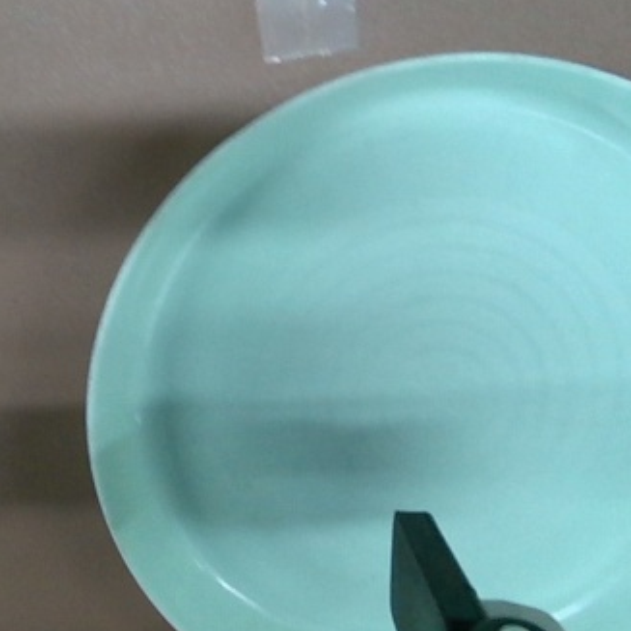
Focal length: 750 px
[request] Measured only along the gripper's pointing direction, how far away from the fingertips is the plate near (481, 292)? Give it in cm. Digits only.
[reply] 3.5
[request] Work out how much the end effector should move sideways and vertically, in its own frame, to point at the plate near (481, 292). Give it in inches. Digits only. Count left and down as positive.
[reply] (-3.1, -1.8)
